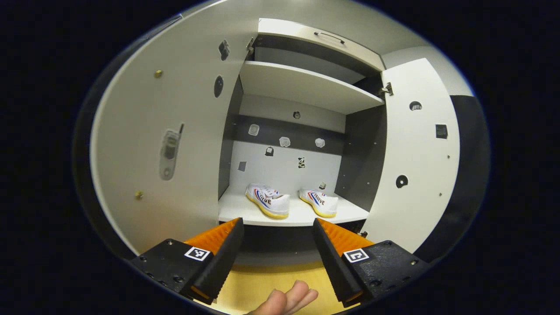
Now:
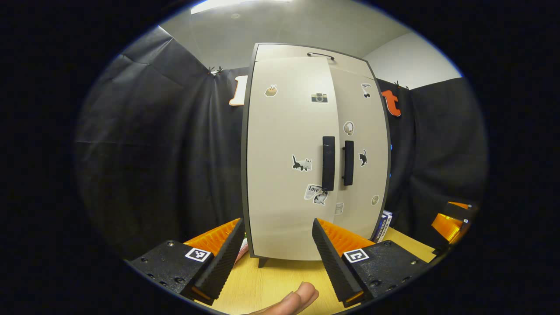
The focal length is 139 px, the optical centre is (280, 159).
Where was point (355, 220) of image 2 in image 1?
hidden
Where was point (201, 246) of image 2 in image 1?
on the gripper
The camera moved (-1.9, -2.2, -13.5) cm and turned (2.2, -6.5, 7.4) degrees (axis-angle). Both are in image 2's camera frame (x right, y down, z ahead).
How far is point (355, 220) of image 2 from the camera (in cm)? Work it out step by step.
Same point in image 1: hidden, so can't triangulate
Estimated depth: about 39.8 cm
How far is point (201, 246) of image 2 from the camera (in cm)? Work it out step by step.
Same point in image 1: it moves with the camera, so can't triangulate
Estimated depth: about 7.5 cm
